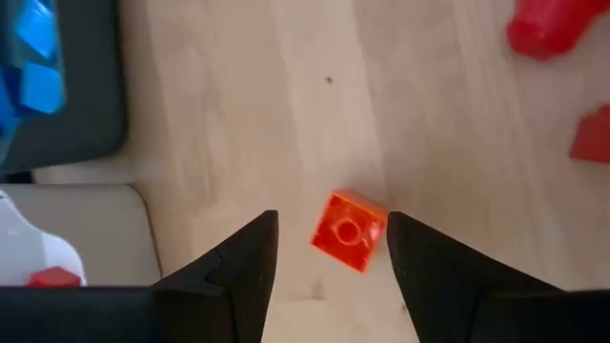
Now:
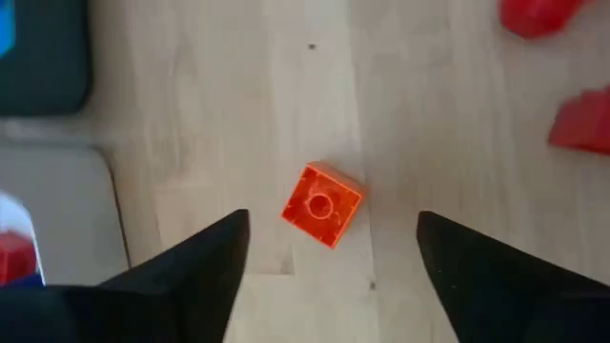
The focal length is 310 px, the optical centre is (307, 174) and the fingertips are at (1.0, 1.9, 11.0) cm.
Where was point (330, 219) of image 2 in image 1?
[358, 244]
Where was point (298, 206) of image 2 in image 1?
[327, 234]
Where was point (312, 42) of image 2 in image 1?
[328, 75]
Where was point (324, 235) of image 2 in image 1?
[354, 260]
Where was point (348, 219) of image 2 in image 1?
[375, 243]
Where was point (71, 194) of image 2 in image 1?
[112, 232]
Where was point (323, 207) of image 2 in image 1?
[351, 233]
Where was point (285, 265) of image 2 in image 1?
[316, 290]
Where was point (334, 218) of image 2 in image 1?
[362, 243]
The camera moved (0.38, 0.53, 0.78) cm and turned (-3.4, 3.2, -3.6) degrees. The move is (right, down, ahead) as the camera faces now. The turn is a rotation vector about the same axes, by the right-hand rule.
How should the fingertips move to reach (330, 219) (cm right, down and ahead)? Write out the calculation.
Match in image 1: (358, 244)
Lens distortion: small
With the camera's turn undone = (358, 244) rotated by (3.4, -3.2, 3.6) degrees = (336, 227)
Disparity in y = 227 - 219 = 8 px, too small to triangulate
Depth ~ 15.1 cm
Right of the camera = (x - centre x) * depth / focal length = (330 - 307) * 15.1 / 310 = 1.1 cm
Down from the camera = (y - centre y) * depth / focal length = (219 - 174) * 15.1 / 310 = 2.2 cm
From the fingertips = (right, down, depth) - fingertips = (1.1, 2.2, 15.1) - (1.0, 1.9, 11.0) = (0.1, 0.3, 4.1) cm
Between the fingers? no
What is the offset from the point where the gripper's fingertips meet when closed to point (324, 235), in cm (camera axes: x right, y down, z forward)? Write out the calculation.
Match in image 1: (354, 260)
Lens distortion: small
With the camera's turn undone = (354, 260) rotated by (3.4, -3.2, 3.6) degrees = (331, 242)
Disparity in x = 331 - 324 = 7 px, too small to triangulate
Depth ~ 15.2 cm
Right of the camera = (x - centre x) * depth / focal length = (324 - 307) * 15.2 / 310 = 0.8 cm
Down from the camera = (y - centre y) * depth / focal length = (235 - 174) * 15.2 / 310 = 3.0 cm
From the fingertips = (right, down, depth) - fingertips = (0.8, 3.0, 15.2) - (1.0, 1.9, 11.0) = (-0.2, 1.1, 4.2) cm
Between the fingers? no
